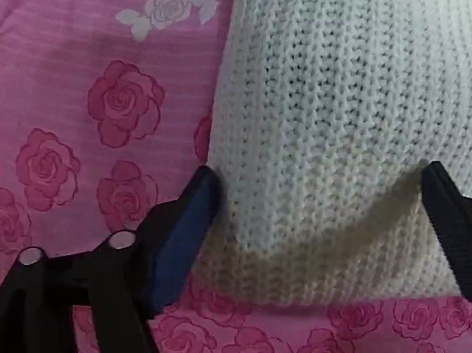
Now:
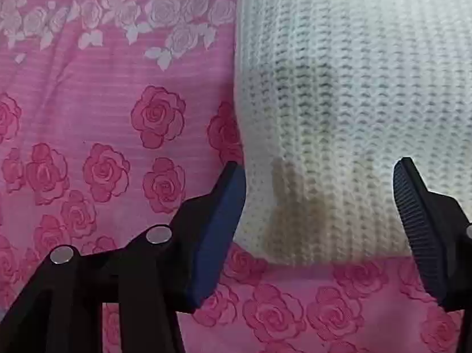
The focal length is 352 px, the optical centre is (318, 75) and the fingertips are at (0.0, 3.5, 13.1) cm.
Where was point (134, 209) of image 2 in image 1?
[83, 225]
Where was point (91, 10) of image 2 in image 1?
out of view
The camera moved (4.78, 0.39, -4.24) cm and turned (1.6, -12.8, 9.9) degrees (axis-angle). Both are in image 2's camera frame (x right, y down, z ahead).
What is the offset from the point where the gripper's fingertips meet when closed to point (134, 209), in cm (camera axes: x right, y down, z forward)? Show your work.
Same point in image 1: (83, 225)
Lens distortion: large, but it has little effect on this depth
Without the rotation = (83, 225) rotated by (-1.6, 12.8, -9.9) degrees = (207, 249)
Disparity in x = 207 - 134 = 73 px
Pixels from centre = 207 - 318 = -111 px
Depth = (focal length · move right - pixels from centre · move ahead) / disparity = (352 · 4.78 - (-111) · (-4.24)) / 73 = (1682.56 - 470.64) / 73 = 1211.92 / 73 = 16.6 cm
Right of the camera ≈ -10.2 cm
Down from the camera ≈ 7.4 cm
Offset = (right, down, depth) - fingertips = (-10.2, 7.4, 16.6) - (0.0, 3.5, 13.1) = (-10.2, 3.9, 3.5) cm
Is that point where the fingertips would close? no
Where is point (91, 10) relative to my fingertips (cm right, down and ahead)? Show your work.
Same point in image 1: out of view, so can't triangulate
Estimated depth ≈ 21.3 cm
Right of the camera ≈ -16.4 cm
Down from the camera ≈ -4.7 cm
Offset = (right, down, depth) - fingertips = (-16.4, -4.7, 21.3) - (0.0, 3.5, 13.1) = (-16.4, -8.2, 8.2) cm
Is that point where the fingertips would close? no
